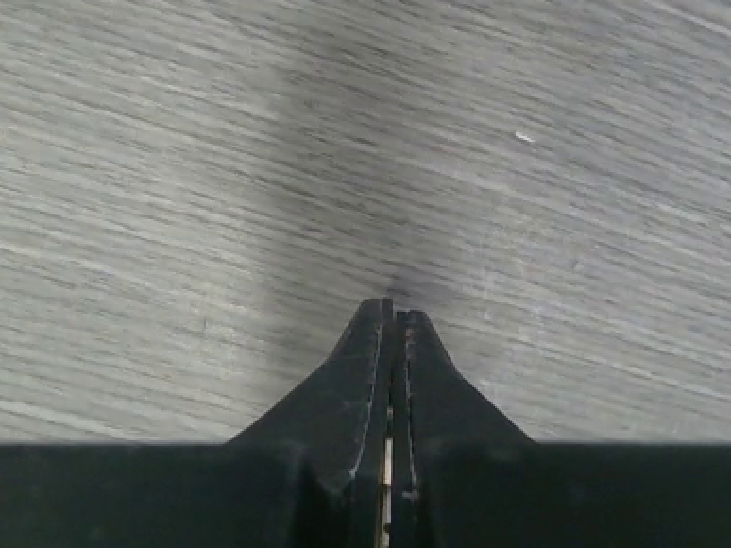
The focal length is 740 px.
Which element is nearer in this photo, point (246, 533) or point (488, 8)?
point (246, 533)

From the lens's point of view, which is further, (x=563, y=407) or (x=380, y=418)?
(x=563, y=407)

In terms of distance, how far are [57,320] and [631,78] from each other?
0.127 meters

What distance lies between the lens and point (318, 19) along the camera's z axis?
0.455ft

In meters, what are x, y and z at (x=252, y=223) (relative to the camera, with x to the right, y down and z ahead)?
(-0.023, -0.010, 0.151)

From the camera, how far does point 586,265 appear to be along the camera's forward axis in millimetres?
154

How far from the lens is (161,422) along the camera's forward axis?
165 millimetres

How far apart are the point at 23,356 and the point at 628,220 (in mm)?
130

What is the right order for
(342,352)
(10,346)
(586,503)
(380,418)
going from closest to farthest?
1. (586,503)
2. (380,418)
3. (342,352)
4. (10,346)

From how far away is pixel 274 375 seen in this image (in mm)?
162

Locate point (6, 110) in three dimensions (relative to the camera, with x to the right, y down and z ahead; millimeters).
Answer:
(-69, -32, 144)

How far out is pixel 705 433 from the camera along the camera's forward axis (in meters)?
0.167

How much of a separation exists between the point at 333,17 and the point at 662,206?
0.253 feet

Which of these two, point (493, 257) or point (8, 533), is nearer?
point (8, 533)

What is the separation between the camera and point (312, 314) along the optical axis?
0.157 meters

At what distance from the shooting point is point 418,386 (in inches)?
3.91

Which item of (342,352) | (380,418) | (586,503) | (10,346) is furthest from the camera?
(10,346)

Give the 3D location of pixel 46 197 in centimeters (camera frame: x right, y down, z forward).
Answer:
(-6.3, -1.5, 14.9)

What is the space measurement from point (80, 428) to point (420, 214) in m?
0.087

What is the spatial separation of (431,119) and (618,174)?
0.040 meters

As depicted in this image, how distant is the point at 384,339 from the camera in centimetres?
12.2

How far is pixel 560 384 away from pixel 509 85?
0.066m

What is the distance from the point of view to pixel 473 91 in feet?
0.469
